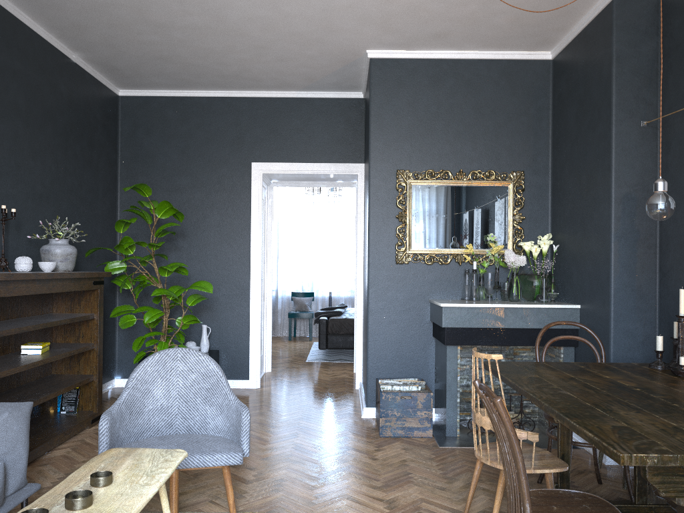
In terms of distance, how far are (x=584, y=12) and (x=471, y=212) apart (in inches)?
64.1

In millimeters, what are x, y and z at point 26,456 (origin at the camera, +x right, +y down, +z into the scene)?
(-1392, 841, 2613)

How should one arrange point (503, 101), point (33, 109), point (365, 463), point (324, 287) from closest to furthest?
point (365, 463), point (33, 109), point (503, 101), point (324, 287)

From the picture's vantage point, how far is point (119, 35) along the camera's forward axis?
457 cm

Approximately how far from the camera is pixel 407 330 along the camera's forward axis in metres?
4.86

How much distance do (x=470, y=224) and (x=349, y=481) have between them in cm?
237

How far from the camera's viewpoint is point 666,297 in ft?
12.0

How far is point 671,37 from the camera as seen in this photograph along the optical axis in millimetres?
3632

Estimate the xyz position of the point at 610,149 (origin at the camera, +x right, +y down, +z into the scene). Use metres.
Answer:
(1.71, -0.74, 3.78)

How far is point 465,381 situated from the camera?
15.8ft

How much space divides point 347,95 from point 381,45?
50.8 inches

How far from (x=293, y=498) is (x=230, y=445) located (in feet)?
2.15

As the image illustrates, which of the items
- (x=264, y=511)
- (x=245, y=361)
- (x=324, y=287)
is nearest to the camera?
(x=264, y=511)

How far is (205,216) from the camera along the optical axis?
6.01m

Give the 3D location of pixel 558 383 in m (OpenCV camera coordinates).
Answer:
(0.94, 0.51, 2.57)

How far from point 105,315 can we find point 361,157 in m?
2.96

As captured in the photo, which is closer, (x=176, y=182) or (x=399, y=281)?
(x=399, y=281)

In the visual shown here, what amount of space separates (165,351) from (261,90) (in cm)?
376

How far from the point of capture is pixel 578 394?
2.35 meters

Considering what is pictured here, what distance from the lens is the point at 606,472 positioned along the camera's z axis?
11.7ft

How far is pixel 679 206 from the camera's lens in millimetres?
3526

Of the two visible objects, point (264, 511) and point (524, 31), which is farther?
point (524, 31)

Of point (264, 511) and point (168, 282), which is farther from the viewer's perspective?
point (168, 282)
